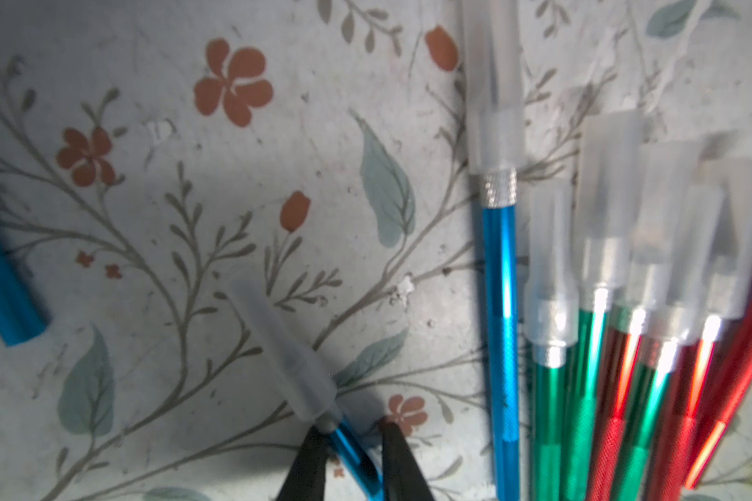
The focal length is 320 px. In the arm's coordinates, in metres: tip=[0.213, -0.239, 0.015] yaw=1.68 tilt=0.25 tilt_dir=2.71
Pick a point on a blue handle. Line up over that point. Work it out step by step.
Blue handle: pixel (497, 217)
Where the gripper would land: (351, 439)
Error right in the picture ≈ 0.035 m
Error up in the picture ≈ 0.063 m
Picture right, in the arm's axes = (cos(yaw), sin(yaw)) = (cos(1.68), sin(1.68)) = (-0.109, 0.994)
Picture up, in the arm's axes = (-sin(yaw), cos(yaw)) = (-0.994, -0.109)
Move = error right * picture right + error up * picture up = 0.035 * (-0.109, 0.994) + 0.063 * (-0.994, -0.109) = (-0.066, 0.028) m
Goal = tip + move = (0.213, -0.239) + (-0.066, 0.028) = (0.147, -0.211) m
Distance to move = sqrt((-0.066)^2 + 0.028^2) = 0.072 m
Lined up already (within 0.02 m)? 0.072 >= 0.02, so no
